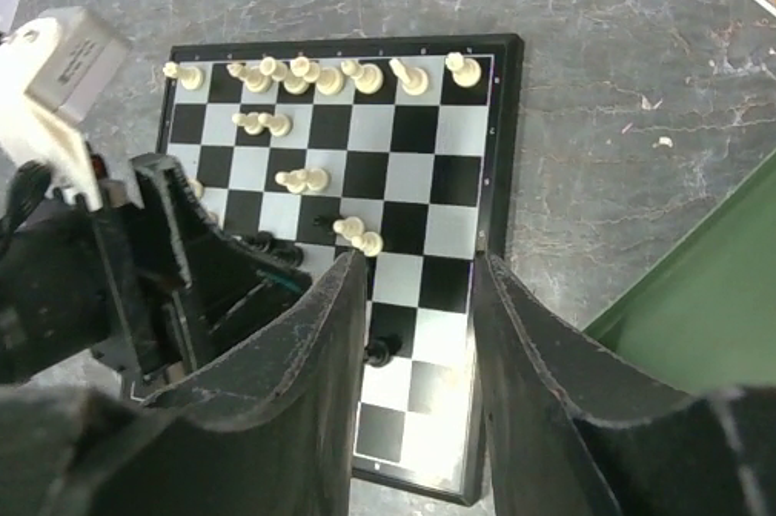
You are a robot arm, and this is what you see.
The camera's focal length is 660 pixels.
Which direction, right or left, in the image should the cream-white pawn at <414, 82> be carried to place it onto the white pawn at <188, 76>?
left
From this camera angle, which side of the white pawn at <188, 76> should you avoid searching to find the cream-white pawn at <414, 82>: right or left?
left
